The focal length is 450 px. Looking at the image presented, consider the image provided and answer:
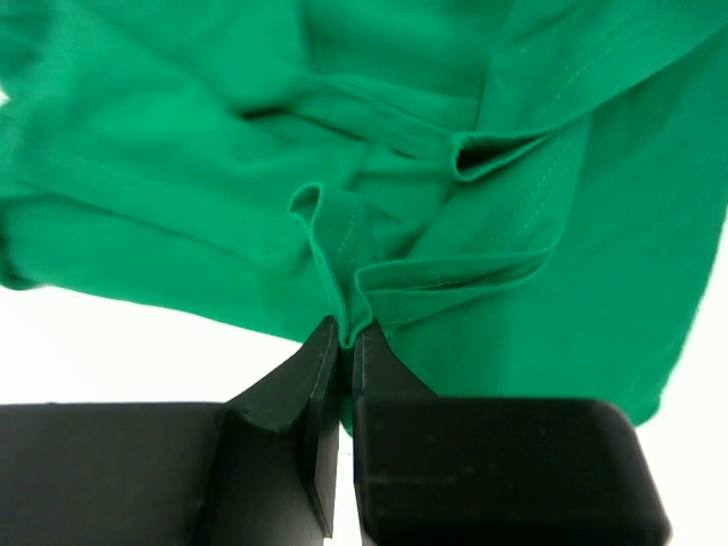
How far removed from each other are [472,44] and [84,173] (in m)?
0.198

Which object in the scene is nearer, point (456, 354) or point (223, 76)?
point (456, 354)

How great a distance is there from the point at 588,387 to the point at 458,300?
0.271ft

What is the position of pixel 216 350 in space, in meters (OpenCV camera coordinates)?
(-0.084, 0.040, 0.247)

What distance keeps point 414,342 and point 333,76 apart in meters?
0.126

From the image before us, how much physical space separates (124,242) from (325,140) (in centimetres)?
11.8

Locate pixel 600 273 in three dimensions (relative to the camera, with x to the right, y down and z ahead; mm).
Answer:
(107, -3, 203)

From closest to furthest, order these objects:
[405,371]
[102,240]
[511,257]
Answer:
[405,371] → [511,257] → [102,240]

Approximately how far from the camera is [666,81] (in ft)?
0.650

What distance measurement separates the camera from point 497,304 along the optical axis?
0.187m

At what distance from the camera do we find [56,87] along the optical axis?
8.27 inches

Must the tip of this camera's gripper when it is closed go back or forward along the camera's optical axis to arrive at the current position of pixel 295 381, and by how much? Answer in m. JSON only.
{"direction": "back", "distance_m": 0.059}

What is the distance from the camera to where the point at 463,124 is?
205mm

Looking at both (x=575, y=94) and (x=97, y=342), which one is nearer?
(x=575, y=94)

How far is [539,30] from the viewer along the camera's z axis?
19.8 centimetres

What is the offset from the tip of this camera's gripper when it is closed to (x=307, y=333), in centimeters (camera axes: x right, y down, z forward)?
(-2.5, 1.2, 8.0)

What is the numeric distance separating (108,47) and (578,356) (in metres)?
0.264

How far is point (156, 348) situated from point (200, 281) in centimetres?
5.4

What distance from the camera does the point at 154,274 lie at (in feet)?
0.755

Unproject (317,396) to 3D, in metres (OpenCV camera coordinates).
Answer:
(-0.009, 0.022, 0.085)

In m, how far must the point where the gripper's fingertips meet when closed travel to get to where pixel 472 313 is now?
0.061

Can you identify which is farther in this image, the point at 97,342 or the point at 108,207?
the point at 97,342

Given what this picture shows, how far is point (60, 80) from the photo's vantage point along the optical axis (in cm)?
21.0

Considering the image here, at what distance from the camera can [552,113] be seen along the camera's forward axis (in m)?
0.188

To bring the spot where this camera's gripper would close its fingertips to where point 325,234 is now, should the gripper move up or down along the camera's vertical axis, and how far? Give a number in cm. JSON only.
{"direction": "up", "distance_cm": 3.2}

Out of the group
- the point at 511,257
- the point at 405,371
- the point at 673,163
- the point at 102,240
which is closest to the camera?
the point at 405,371

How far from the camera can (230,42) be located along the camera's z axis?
211mm
